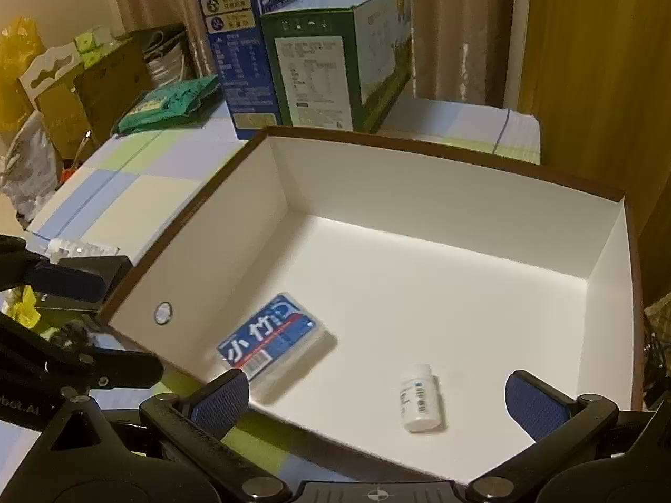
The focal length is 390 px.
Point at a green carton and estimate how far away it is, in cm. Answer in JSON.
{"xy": [336, 51], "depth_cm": 41.7}
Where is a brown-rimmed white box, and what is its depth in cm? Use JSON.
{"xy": [610, 257], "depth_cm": 29.3}
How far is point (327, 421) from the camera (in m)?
0.302
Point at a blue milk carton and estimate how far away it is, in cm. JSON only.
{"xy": [252, 25], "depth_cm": 41.0}
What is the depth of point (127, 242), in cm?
45.5
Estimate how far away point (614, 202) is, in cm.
27.8
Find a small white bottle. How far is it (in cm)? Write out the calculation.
Location: (420, 397)
Endpoints: (414, 366), (424, 433)
Size in the image = sqrt((424 - 414)**2 + (433 - 366)**2) = 68 px
Physical size ~ 5.3 cm
Distance = focal length * physical size / size in the image = 390 * 5.3 / 68 = 30.4 cm
